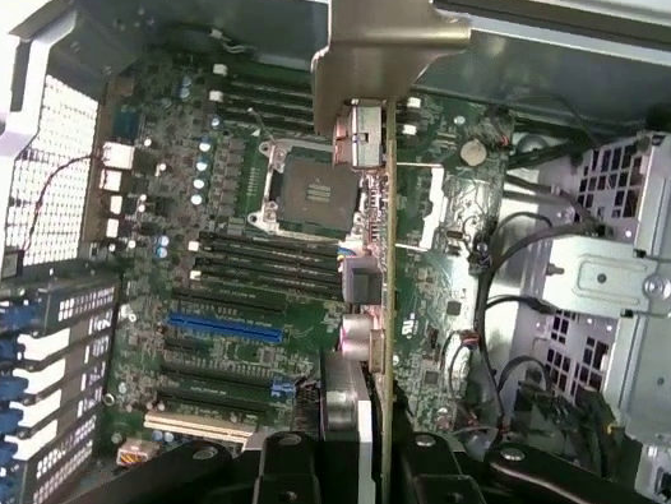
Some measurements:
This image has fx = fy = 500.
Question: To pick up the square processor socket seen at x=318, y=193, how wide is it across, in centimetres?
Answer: 5.9

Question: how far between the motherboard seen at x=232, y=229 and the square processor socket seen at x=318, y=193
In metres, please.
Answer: 0.073

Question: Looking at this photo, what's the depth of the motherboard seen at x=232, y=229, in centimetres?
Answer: 39.5

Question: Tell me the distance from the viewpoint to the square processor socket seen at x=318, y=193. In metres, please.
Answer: 0.392

